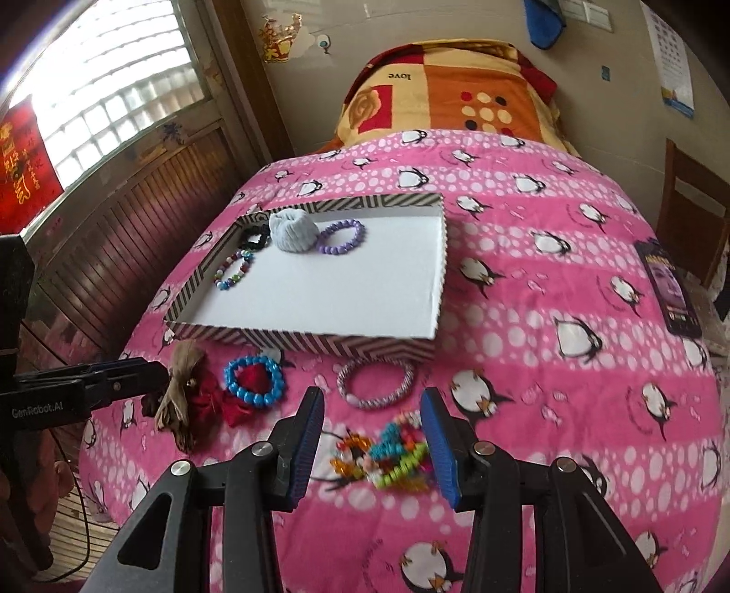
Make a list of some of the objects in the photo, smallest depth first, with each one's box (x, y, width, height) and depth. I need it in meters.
silver beaded bracelet: [337, 357, 78, 53]; 0.211 m
white striped box: [164, 193, 283, 168]; 0.227 m
red fabric hair tie: [187, 368, 66, 68]; 0.231 m
blue beaded bracelet: [224, 356, 61, 52]; 0.248 m
gray fabric hair tie: [269, 208, 50, 45]; 0.330 m
purple beaded bracelet: [317, 219, 48, 36]; 0.345 m
colorful beaded bracelet: [214, 250, 40, 40]; 0.376 m
black hair tie: [239, 224, 32, 28]; 0.407 m

